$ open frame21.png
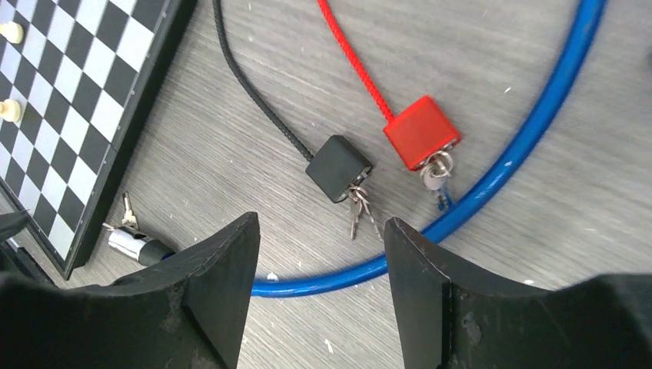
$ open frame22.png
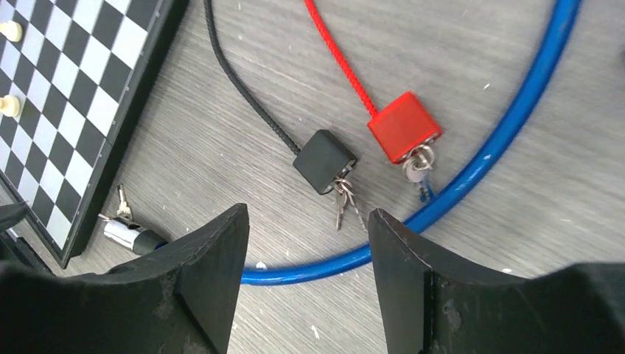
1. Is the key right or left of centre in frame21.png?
left
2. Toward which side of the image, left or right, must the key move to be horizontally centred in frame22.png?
right
